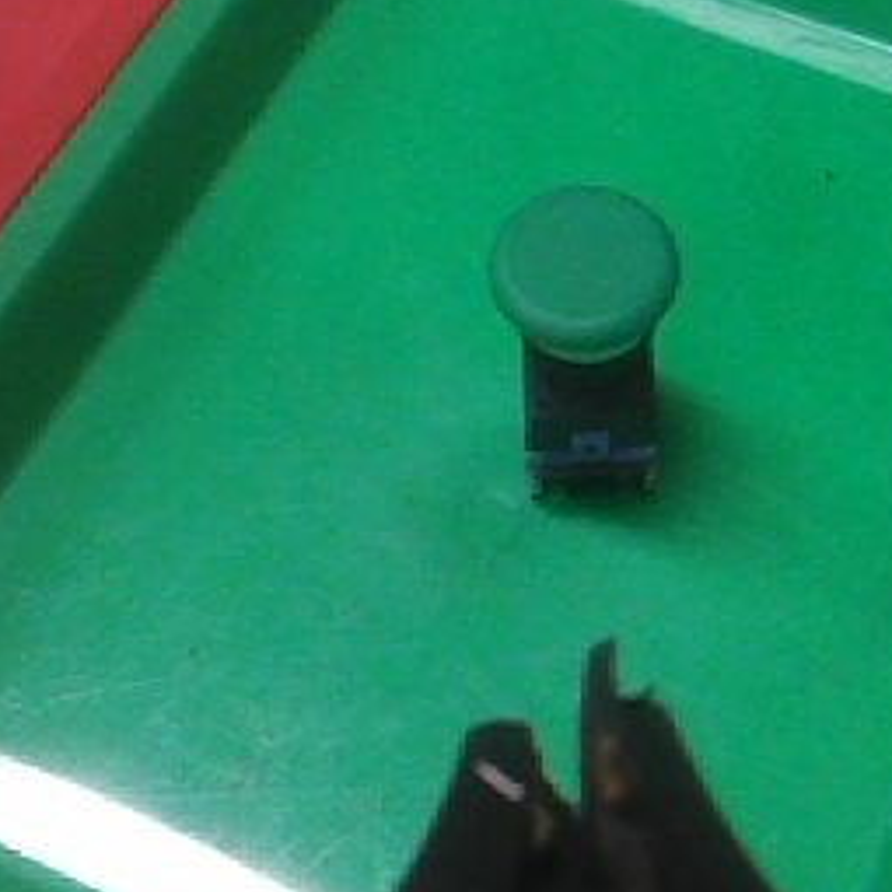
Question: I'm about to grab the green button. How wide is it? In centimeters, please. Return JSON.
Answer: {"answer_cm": 3.7}

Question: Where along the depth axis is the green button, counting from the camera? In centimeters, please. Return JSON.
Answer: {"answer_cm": 33.7}

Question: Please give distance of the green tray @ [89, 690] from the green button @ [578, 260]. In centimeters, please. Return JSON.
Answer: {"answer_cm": 14.4}

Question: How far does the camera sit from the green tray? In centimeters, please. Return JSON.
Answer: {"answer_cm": 37.4}

